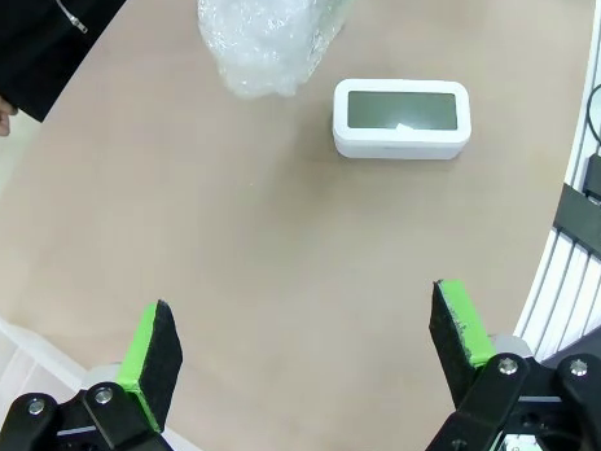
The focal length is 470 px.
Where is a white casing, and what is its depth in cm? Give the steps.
Position in the image: (403, 144)
Edge pixels: (333, 119), (469, 119)
Size in pixels = 469 - 333 = 136 px
Physical size ≈ 13.6 cm
Distance = focal length * physical size / size in pixels = 470 * 13.6 / 136 = 47.0 cm
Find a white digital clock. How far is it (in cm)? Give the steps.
Position in the image: (386, 118)
Edge pixels: (333, 119), (469, 119)
Size in pixels = 469 - 333 = 136 px
Physical size ≈ 13.6 cm
Distance = focal length * physical size / size in pixels = 470 * 13.6 / 136 = 47.0 cm
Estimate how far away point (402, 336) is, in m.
0.42
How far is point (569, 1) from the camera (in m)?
0.52
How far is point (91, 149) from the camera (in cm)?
52.8
